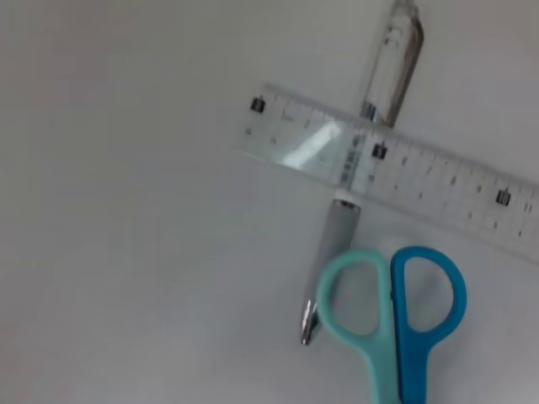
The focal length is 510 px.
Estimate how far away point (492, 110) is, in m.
0.205
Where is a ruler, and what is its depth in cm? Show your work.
Pixel: (439, 187)
Edges: (386, 204), (411, 138)
Size in pixels = √((411 - 386)² + (204 - 138)²) = 71 px
True size ≈ 2.8 cm
Distance from the camera = focal length × true size / size in pixels = 510 × 2.8 / 71 = 20.1 cm
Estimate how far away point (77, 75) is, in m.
0.215
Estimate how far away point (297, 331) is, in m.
0.201
